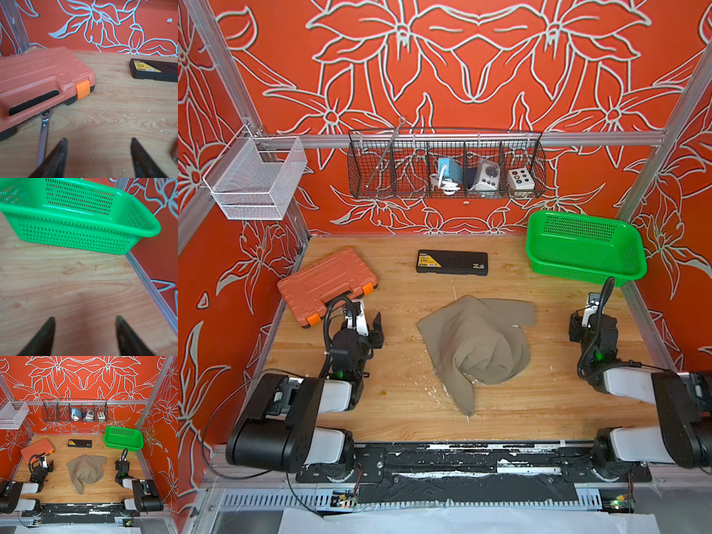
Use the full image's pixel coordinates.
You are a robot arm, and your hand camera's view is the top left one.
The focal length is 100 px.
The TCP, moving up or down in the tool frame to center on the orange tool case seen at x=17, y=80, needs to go 0.012 m up.
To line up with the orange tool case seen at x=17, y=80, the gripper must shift left.
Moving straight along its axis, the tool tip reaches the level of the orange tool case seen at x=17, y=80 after 0.111 m.
